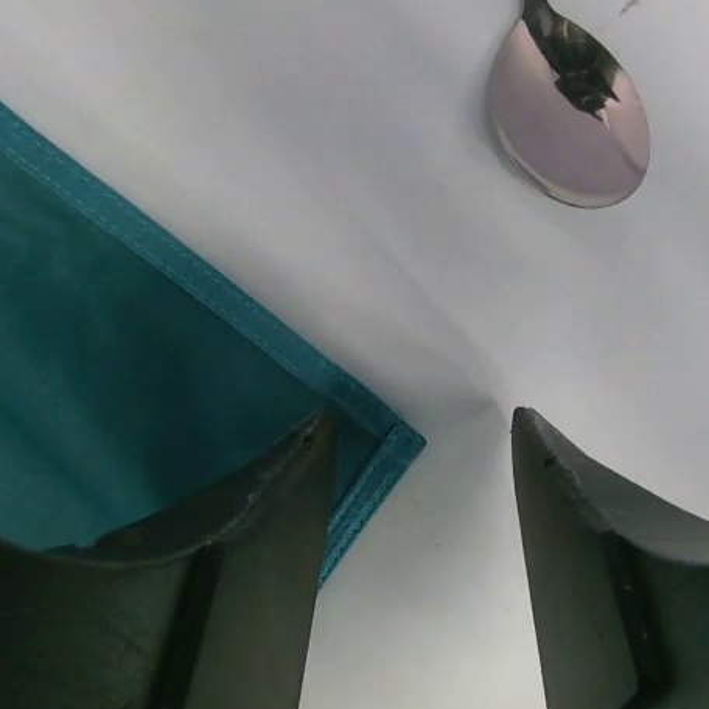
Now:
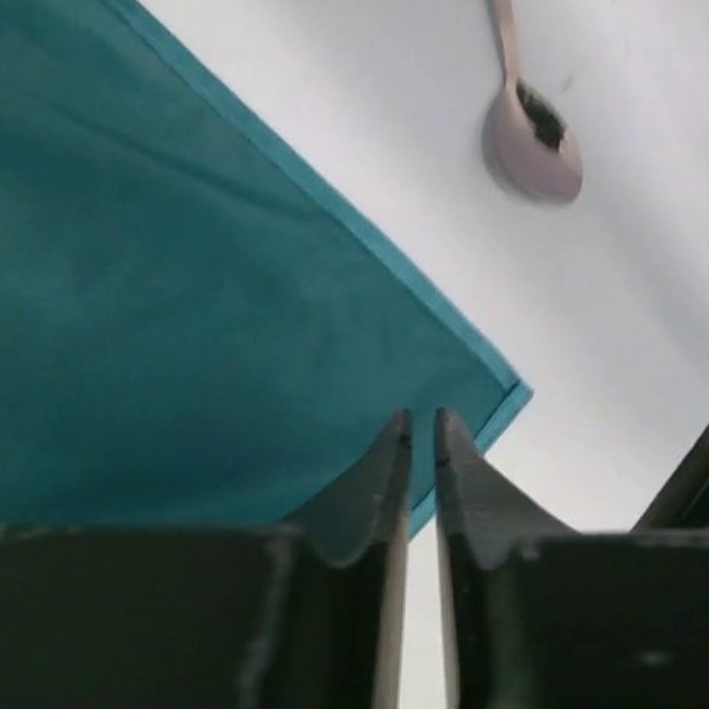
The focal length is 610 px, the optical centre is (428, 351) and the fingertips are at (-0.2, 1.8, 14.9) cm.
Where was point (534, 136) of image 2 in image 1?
[558, 93]
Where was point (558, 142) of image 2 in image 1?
[603, 101]
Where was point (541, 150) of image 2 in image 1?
[572, 117]
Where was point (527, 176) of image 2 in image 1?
[546, 164]
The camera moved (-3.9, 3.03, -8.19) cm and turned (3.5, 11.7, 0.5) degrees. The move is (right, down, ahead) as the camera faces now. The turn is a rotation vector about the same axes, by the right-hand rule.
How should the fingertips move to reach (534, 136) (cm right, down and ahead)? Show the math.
Same point in image 1: (558, 93)
Lens distortion: small
Without the rotation = (558, 93) rotated by (-3.5, -11.7, -0.5) degrees = (428, 140)
Shift in x = 428 - 534 = -106 px
Pixels from centre = 428 - 428 = 0 px
Depth = (focal length × move right - pixels from centre × move ahead) / shift = (610 × (-3.9) - 0 × (-8.19)) / (-106) = (-2379 - 0) / (-106) = -2379 / (-106) = 22.4 cm
Right of the camera = (x - centre x) × depth / focal length = (534 - 428) × 22.4 / 610 = 3.9 cm
Down from the camera = (y - centre y) × depth / focal length = (136 - 351) × 22.4 / 610 = -7.9 cm
From the fingertips = (right, down, depth) - fingertips = (3.9, -7.9, 22.4) - (-0.2, 1.8, 14.9) = (4.1, -9.7, 7.5) cm
Between the fingers? no
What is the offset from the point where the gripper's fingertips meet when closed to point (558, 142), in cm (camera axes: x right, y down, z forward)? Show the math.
Same point in image 1: (603, 101)
Lens distortion: small
Without the rotation = (603, 101) rotated by (-3.5, -11.7, -0.5) degrees = (470, 151)
Shift in x = 470 - 558 = -88 px
Pixels from centre = 470 - 428 = 42 px
Depth = (focal length × move right - pixels from centre × move ahead) / shift = (610 × (-3.9) - 42 × (-8.19)) / (-88) = (-2379 - (-343.98)) / (-88) = -2035.02 / (-88) = 23.1 cm
Right of the camera = (x - centre x) × depth / focal length = (558 - 428) × 23.1 / 610 = 4.9 cm
Down from the camera = (y - centre y) × depth / focal length = (142 - 351) × 23.1 / 610 = -7.9 cm
From the fingertips = (right, down, depth) - fingertips = (4.9, -7.9, 23.1) - (-0.2, 1.8, 14.9) = (5.1, -9.7, 8.2) cm
Between the fingers? no
